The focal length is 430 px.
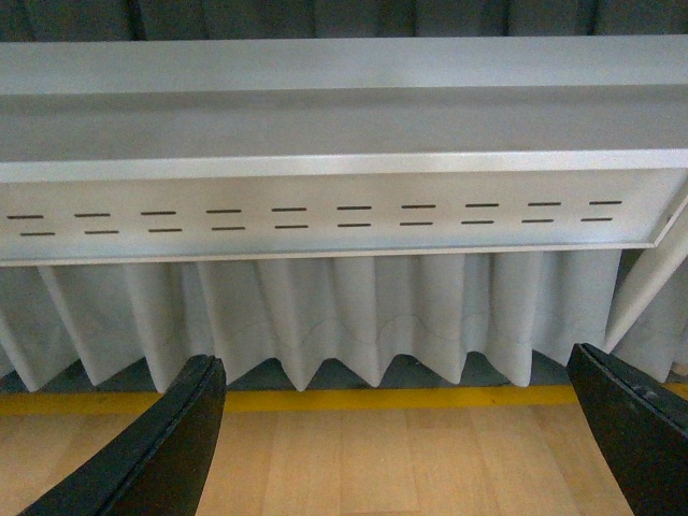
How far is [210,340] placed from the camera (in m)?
0.76

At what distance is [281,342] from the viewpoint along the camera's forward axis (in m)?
0.75

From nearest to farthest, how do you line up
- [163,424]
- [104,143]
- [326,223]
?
[163,424]
[104,143]
[326,223]

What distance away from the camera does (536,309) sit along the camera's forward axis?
2.536 ft

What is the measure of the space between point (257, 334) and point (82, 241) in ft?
1.06

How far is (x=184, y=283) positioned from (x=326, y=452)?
38.4 cm

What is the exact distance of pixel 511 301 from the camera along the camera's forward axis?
0.73 metres

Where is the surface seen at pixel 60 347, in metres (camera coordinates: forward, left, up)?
(0.755, 0.505, -0.151)

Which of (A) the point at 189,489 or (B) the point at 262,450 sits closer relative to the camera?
(A) the point at 189,489

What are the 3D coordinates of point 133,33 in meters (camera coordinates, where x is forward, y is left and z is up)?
(0.536, 0.266, 0.290)

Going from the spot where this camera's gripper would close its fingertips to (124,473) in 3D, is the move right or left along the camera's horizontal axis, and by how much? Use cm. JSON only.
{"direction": "left", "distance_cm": 4.2}

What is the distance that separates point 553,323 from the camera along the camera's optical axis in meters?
0.77

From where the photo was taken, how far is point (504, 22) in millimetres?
547

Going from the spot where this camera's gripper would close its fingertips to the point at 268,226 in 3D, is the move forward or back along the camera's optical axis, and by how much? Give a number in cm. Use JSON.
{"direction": "forward", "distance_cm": 46.3}

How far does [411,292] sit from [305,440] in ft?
1.05

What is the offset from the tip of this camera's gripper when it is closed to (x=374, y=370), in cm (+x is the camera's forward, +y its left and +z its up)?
(61.0, -4.2, -15.5)

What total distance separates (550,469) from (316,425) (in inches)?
15.10

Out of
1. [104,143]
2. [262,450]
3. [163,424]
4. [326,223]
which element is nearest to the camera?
[163,424]

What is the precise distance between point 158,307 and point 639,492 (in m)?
0.74

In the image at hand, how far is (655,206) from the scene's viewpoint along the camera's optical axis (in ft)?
1.84

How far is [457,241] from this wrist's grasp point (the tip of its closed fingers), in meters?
0.53

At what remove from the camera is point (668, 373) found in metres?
0.68

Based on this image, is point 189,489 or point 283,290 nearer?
point 189,489

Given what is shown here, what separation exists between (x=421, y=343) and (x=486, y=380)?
0.15 metres

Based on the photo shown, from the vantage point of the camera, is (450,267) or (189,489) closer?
(189,489)

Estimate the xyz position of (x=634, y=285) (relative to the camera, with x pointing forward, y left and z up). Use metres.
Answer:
(0.689, -0.472, -0.036)

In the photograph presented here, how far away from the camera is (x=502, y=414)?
758 millimetres
